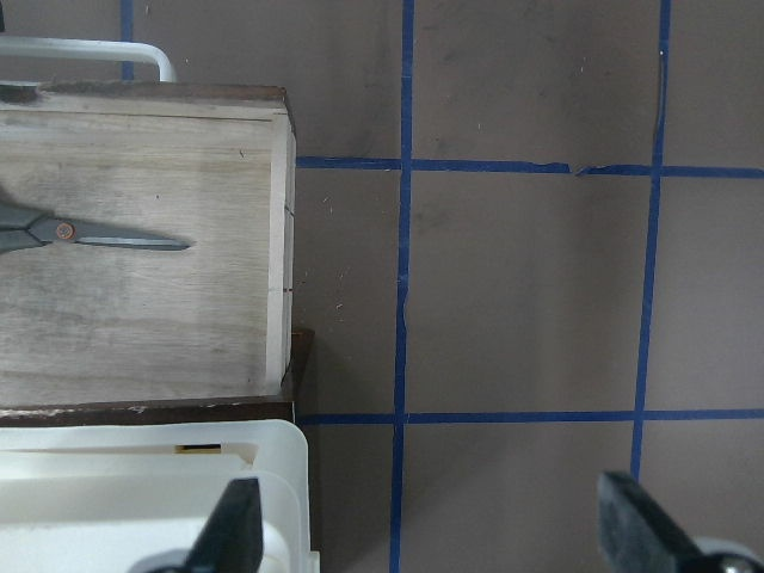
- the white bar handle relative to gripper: 0.245 m to the left, 0.189 m up and 0.199 m forward.
